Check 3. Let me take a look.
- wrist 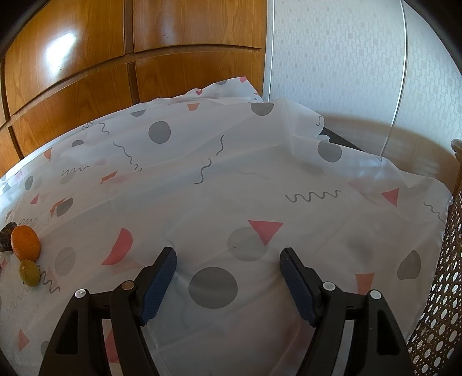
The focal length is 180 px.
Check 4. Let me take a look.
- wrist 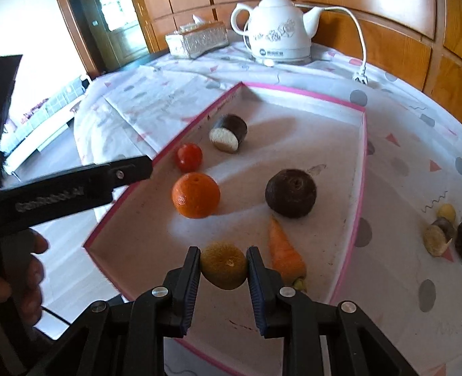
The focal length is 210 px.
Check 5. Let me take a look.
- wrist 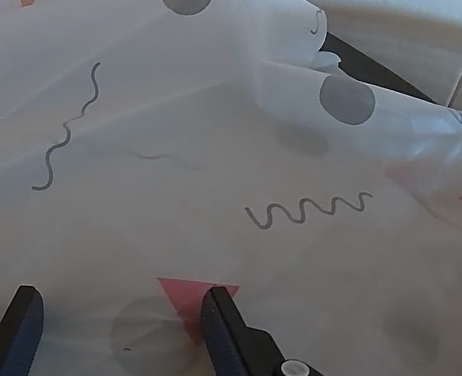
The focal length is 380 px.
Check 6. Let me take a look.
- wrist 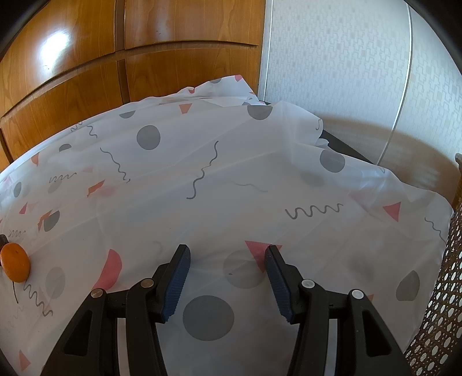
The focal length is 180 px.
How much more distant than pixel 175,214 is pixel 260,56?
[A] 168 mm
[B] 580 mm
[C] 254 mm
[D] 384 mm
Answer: C
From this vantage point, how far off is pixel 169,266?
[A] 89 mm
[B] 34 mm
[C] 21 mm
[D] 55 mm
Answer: A
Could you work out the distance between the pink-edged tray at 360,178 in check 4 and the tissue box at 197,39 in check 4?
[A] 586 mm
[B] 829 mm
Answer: A
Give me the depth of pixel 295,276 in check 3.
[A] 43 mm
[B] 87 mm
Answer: B
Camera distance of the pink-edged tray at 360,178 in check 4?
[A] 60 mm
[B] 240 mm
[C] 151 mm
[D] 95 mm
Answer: C
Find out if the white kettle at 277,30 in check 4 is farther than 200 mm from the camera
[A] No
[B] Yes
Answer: B
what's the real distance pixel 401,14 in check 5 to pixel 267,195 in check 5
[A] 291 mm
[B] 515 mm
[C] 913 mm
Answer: A
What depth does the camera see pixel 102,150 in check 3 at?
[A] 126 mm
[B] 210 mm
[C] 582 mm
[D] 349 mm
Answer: B
